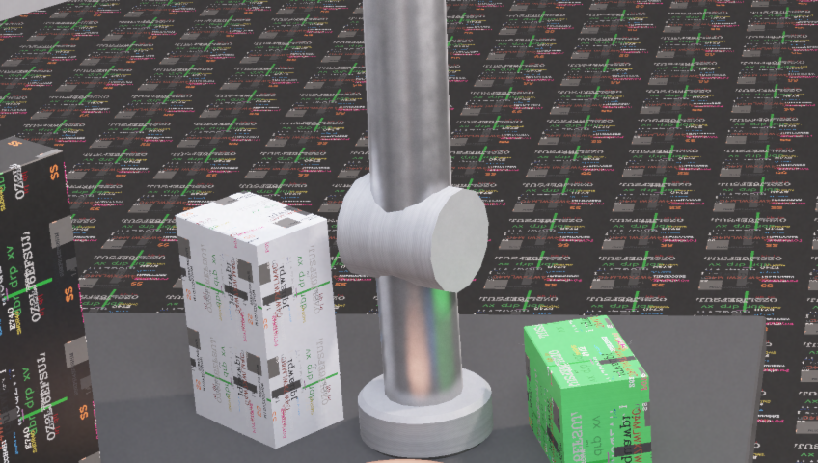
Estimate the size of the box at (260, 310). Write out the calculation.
True span ≈ 19.3 cm
Opposite edges: (248, 192), (275, 448)
Span in pixels = √((275 − 248)² + (448 − 192)²) = 257 px
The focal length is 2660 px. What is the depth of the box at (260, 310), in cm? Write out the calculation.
Distance from the camera = focal length × true span / span in pixels = 2660 × 19.3 / 257 = 199.8 cm
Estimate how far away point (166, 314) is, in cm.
220.9
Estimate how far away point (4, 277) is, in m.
1.73
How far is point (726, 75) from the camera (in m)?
4.71
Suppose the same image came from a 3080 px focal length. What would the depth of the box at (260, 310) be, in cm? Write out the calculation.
Distance from the camera = focal length × true span / span in pixels = 3080 × 19.3 / 257 = 231.3 cm
